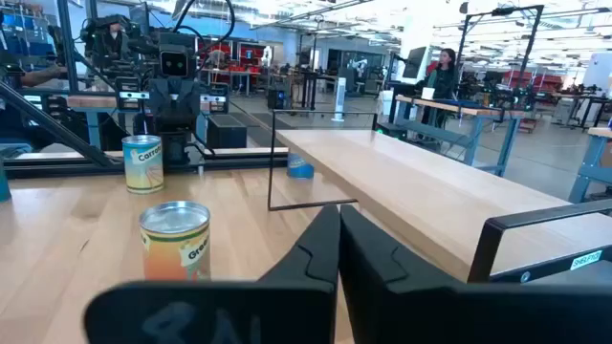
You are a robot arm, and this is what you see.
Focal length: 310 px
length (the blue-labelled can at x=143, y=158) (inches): 4
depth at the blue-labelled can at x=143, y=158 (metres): 0.57
